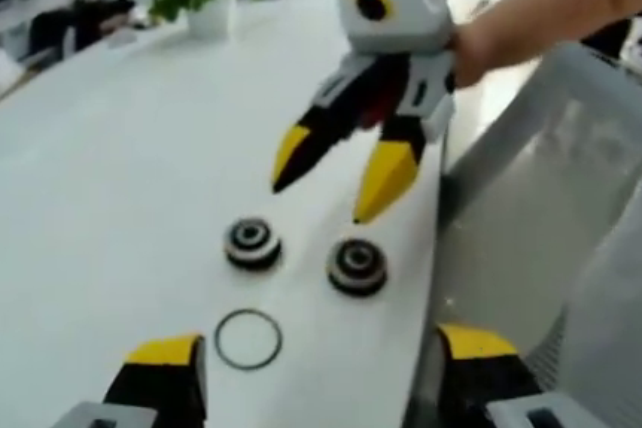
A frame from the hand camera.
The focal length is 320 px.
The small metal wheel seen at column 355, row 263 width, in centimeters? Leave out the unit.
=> 4.0
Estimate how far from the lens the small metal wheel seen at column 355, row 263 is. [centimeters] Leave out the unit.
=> 21.0
